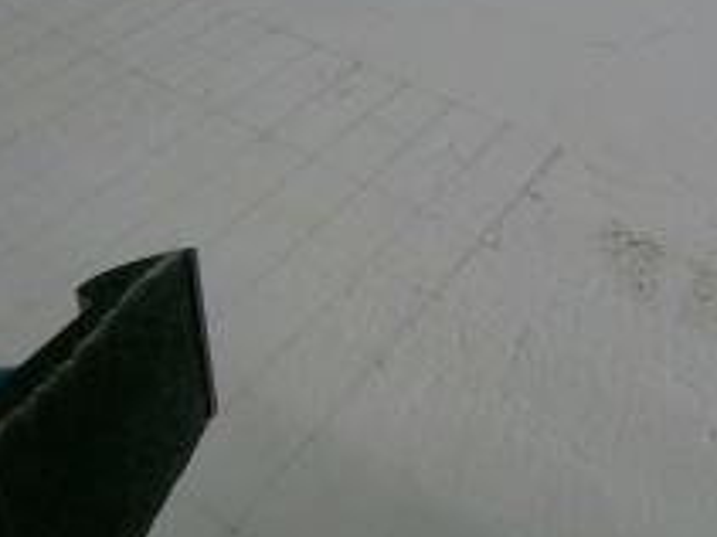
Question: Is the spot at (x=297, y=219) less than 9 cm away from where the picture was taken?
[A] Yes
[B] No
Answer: B

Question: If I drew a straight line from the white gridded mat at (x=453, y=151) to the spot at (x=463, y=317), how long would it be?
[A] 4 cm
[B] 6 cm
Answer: B

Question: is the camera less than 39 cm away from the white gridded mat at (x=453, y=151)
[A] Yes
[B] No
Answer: A

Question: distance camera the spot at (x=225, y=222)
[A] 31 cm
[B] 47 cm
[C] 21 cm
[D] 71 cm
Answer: C

